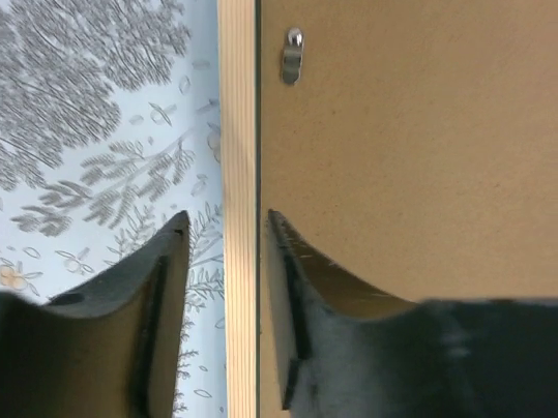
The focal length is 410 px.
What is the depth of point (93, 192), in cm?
20.8
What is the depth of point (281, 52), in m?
0.172
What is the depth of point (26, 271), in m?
0.226
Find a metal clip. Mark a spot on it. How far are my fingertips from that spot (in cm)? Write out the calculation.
Where the fingertips would meet: pixel (227, 224), depth ≈ 14.9 cm
Metal clip: pixel (292, 55), depth ≈ 17.0 cm
Ahead = object depth − fingertip depth = 17.0 − 14.9 = 2.1 cm
Right of the fingertips ≈ 2.7 cm
Down from the fingertips ≈ -6.8 cm
Straight-line distance = √(ahead² + right² + down²) = √(2.1² + 2.7² + (-6.8)²) = 7.6 cm
